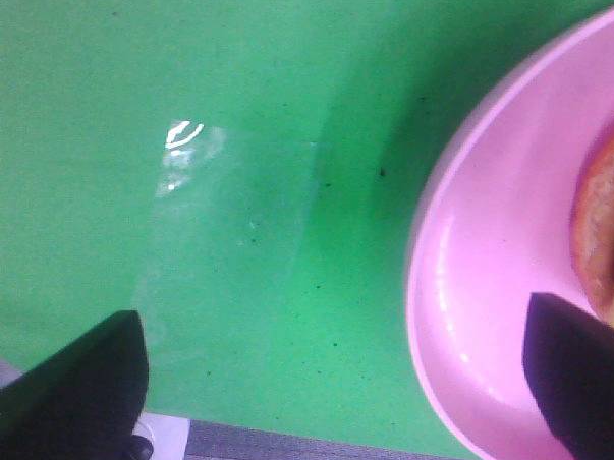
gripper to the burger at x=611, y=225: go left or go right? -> For the burger at x=611, y=225, it's right.
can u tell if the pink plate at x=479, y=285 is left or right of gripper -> Hmm, right.
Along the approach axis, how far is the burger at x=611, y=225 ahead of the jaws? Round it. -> Roughly 8 centimetres ahead of the tips.
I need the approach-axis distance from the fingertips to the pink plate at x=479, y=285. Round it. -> Roughly 8 centimetres.
